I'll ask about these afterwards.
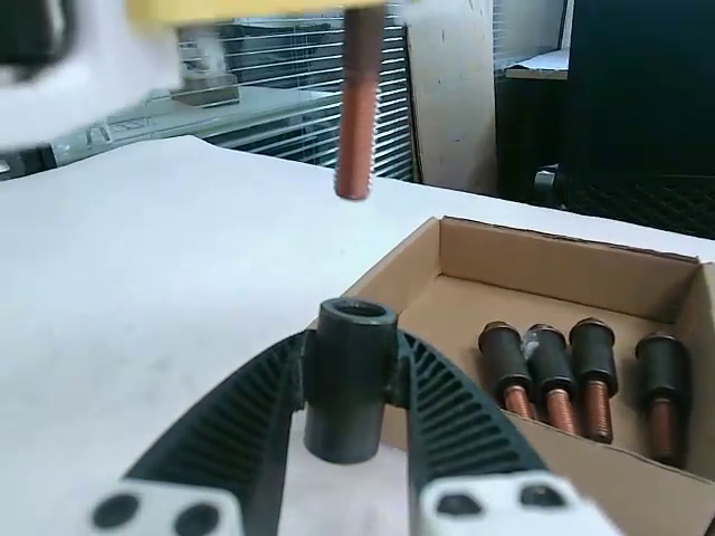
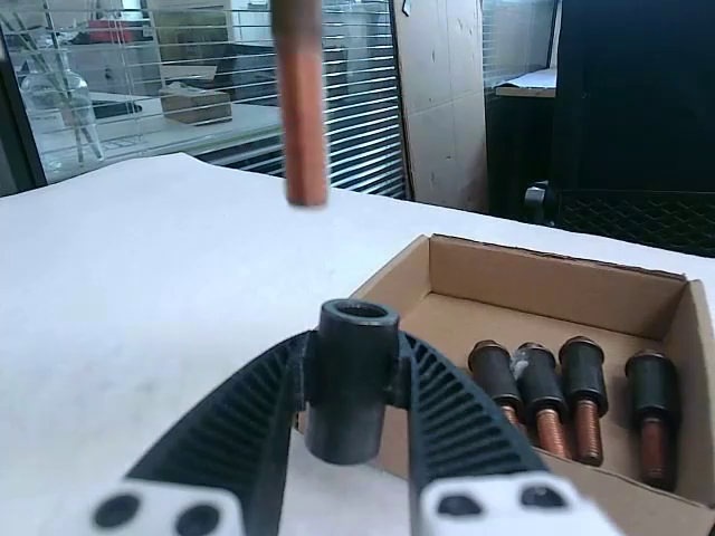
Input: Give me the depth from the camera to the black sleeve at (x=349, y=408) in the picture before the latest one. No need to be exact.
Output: 120mm
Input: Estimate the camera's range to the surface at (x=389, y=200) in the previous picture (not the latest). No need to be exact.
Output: 497mm
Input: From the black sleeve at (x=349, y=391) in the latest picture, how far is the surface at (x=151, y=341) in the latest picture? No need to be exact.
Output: 225mm
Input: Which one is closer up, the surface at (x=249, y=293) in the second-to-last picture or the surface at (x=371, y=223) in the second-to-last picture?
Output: the surface at (x=249, y=293) in the second-to-last picture
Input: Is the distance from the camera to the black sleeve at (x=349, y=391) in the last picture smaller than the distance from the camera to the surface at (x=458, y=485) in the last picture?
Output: nope
